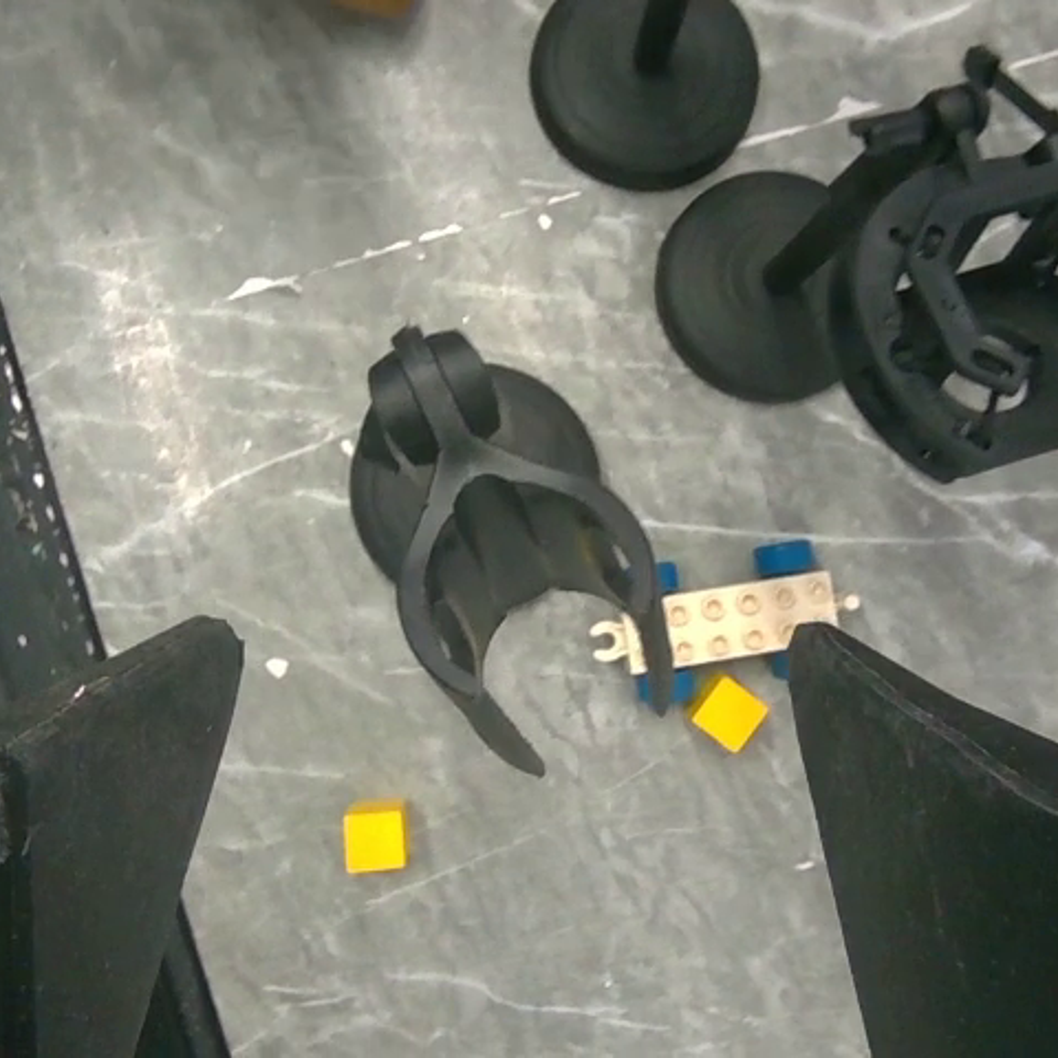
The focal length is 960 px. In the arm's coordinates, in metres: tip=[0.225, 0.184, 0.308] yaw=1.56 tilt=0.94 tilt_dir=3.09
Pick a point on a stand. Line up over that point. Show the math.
Stand: pixel (644, 65)
Where the gripper would land: (499, 609)
Error right in the picture ~ 0.066 m
Error up in the picture ~ 0.250 m
Picture right, in the arm's axes = (cos(yaw), sin(yaw)) = (cos(1.56), sin(1.56)) = (0.011, 1.000)
Picture up, in the arm's axes = (-sin(yaw), cos(yaw)) = (-1.000, 0.011)
Move = error right * picture right + error up * picture up = 0.066 * (0.011, 1.000) + 0.250 * (-1.000, 0.011) = (-0.249, 0.069) m
Target = tip + move = (0.225, 0.184) + (-0.249, 0.069) = (-0.024, 0.253) m
Distance to move = sqrt((-0.249)**2 + 0.069**2) = 0.258 m
Lined up to begin with (within 0.02 m)? 0.258 >= 0.02, so no
